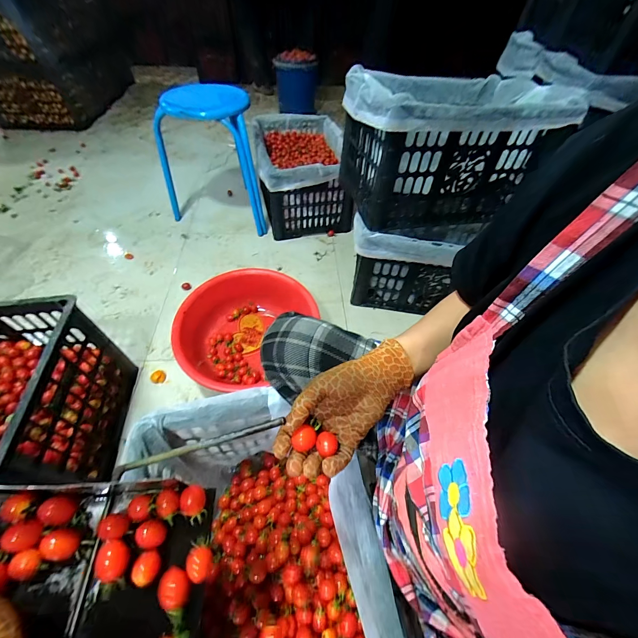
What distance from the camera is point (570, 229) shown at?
17.9 centimetres

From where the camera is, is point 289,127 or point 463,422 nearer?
point 463,422

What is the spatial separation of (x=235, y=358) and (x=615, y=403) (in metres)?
0.755

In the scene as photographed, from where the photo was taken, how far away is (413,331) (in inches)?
13.38

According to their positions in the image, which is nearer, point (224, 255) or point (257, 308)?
point (257, 308)

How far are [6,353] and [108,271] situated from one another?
0.491m

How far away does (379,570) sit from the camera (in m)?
0.360

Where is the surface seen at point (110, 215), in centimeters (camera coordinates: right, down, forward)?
(-88.4, -44.0, 124.5)

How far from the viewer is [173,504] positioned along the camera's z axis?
0.994 ft

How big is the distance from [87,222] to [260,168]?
791 millimetres

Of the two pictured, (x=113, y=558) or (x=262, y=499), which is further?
(x=262, y=499)

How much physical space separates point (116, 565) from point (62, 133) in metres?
2.302

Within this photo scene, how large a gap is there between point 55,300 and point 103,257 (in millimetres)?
599

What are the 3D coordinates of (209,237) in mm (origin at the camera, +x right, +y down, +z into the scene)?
(-437, -324, 1171)

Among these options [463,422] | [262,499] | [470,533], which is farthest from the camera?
[262,499]

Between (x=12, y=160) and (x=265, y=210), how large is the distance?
1336 millimetres

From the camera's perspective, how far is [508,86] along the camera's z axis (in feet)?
2.691

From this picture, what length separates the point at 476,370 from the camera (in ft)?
0.703

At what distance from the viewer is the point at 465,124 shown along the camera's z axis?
624mm

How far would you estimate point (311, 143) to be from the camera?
1.261 m

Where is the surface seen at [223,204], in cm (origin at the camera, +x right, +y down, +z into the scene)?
(-42.6, -51.1, 131.6)

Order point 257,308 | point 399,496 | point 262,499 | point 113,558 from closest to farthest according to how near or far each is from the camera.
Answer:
point 113,558, point 399,496, point 262,499, point 257,308

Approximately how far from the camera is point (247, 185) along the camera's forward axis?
1087mm
